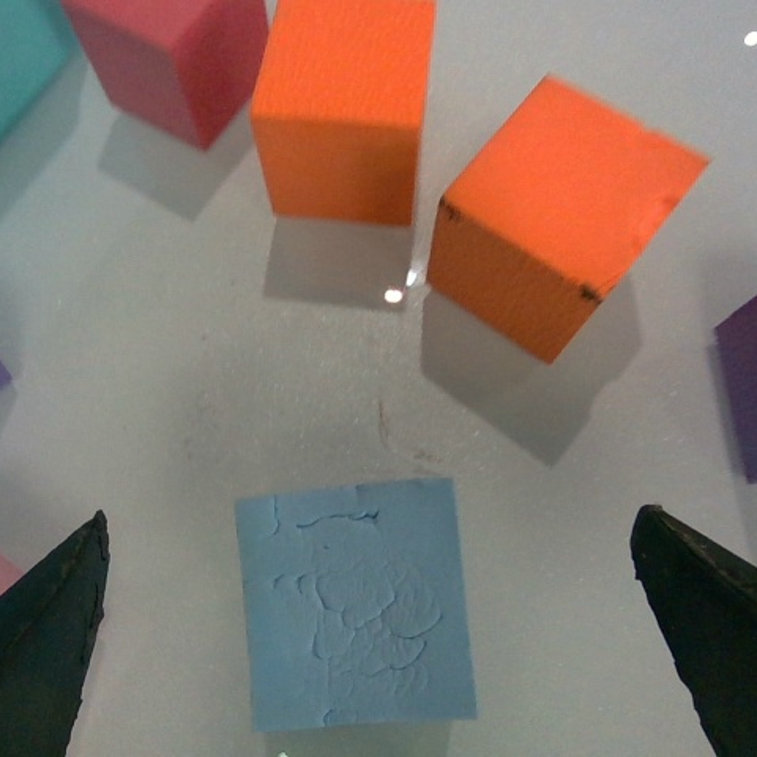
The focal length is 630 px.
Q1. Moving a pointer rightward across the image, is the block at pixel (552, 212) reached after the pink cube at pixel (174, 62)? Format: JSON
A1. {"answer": "yes"}

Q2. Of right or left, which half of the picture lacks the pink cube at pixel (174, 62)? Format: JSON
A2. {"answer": "right"}

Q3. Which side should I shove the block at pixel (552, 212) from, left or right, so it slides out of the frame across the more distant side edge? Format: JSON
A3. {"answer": "right"}

